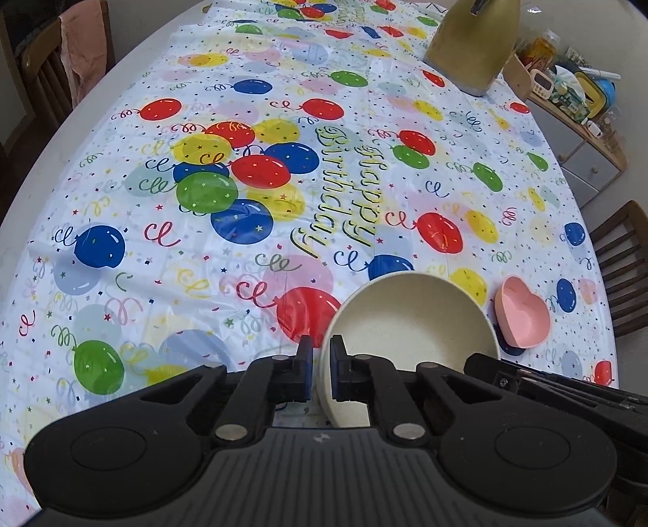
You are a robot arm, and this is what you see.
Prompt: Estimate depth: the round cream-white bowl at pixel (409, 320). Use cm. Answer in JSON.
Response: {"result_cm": 19.5}

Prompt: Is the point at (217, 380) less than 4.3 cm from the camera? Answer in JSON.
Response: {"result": false}

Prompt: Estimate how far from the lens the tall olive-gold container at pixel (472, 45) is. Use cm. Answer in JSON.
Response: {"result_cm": 35.0}

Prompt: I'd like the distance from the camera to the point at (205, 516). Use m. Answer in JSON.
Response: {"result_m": 0.035}

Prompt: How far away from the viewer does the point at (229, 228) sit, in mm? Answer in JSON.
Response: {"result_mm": 222}

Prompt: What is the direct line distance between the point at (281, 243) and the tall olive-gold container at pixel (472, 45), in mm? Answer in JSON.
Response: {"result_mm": 466}

